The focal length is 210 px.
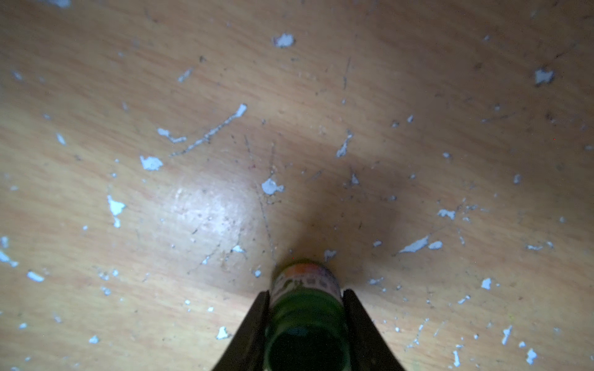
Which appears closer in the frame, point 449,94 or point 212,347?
point 449,94

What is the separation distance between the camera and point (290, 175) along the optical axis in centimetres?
8.9

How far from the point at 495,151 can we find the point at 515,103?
1.9 cm

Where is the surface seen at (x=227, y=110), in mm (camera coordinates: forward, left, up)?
(82, 29, 27)

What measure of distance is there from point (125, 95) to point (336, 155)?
0.084m

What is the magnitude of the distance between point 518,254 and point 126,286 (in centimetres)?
19.1

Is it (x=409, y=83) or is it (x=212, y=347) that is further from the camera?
(x=212, y=347)

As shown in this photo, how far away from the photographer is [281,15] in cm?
7.4

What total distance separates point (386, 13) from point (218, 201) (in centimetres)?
9.4

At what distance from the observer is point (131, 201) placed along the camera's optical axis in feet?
0.291

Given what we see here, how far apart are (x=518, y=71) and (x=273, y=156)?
0.335 ft

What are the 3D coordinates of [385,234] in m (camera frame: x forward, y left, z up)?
(0.097, -0.040, -0.022)

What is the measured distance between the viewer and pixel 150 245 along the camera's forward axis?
9.4cm

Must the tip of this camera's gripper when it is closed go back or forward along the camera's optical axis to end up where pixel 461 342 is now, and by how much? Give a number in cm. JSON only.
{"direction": "forward", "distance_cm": 2.0}

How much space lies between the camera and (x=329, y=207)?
0.093 m

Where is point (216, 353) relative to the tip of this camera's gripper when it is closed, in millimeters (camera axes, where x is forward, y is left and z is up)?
(15, 46, -34)

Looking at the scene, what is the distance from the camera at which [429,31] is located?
0.077 m

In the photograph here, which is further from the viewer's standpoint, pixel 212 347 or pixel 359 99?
pixel 212 347

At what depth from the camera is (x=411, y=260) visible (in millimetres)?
101

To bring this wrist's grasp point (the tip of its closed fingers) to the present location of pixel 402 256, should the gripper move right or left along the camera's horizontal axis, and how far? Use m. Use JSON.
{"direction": "right", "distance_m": 0.048}

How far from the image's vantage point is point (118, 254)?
0.094m

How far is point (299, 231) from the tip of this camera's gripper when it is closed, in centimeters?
3.0

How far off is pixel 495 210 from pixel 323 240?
81mm

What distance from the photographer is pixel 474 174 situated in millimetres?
92

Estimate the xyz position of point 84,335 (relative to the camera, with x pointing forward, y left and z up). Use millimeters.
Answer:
(104, 109, -71)
